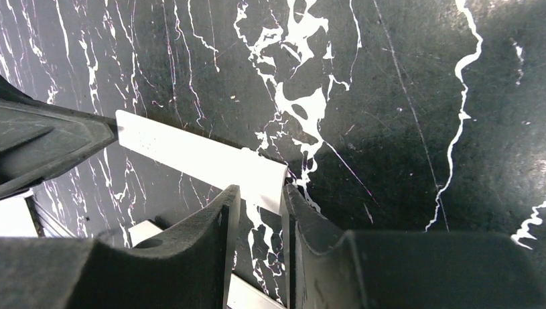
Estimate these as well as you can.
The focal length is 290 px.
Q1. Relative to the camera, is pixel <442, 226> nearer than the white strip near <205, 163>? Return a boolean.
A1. true

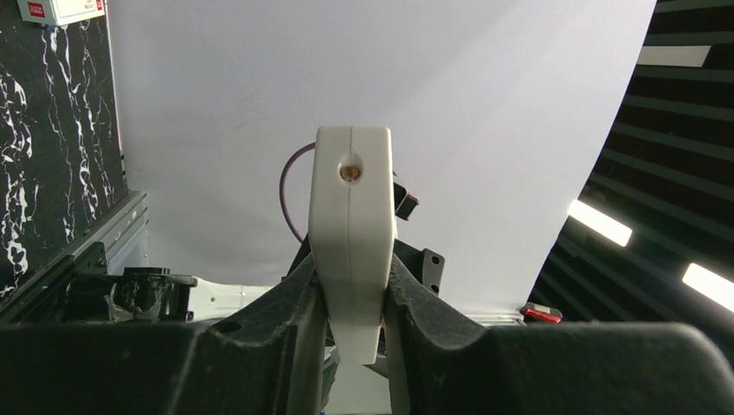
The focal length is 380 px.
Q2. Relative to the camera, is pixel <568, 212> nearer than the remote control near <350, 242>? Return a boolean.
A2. false

